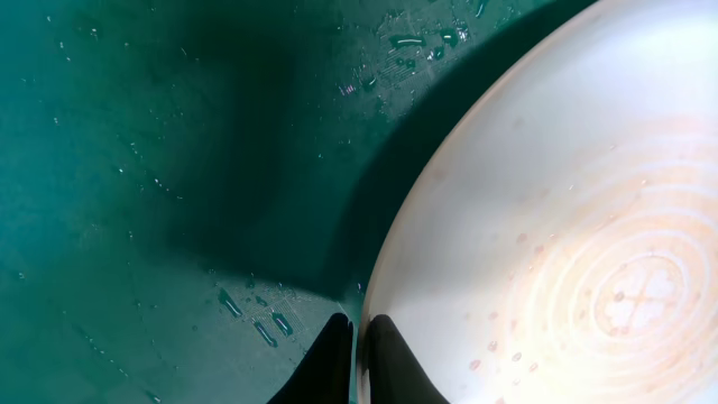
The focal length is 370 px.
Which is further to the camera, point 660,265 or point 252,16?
point 660,265

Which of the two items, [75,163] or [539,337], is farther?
[539,337]

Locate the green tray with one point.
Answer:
[146,168]

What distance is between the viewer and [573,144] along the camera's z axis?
0.323ft

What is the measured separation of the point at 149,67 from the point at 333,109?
42mm

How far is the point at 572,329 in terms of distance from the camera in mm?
118

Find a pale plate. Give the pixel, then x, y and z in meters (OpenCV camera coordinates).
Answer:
[561,225], at (0.058, 0.006, 0.105)

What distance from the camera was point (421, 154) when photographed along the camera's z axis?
0.096m

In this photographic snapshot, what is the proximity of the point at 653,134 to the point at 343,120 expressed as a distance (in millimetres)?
86

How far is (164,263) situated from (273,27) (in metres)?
0.066

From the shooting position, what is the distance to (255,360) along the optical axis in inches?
4.35

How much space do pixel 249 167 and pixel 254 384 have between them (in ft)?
0.227

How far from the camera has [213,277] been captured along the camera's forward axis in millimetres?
100

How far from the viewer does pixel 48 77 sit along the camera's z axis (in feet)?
0.261

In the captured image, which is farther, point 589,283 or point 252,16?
point 589,283

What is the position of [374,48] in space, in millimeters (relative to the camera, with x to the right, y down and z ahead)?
(3, -37, 87)

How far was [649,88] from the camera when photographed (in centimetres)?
9.6

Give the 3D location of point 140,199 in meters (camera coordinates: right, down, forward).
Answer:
(-0.055, -0.001, 0.090)

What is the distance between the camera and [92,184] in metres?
0.088
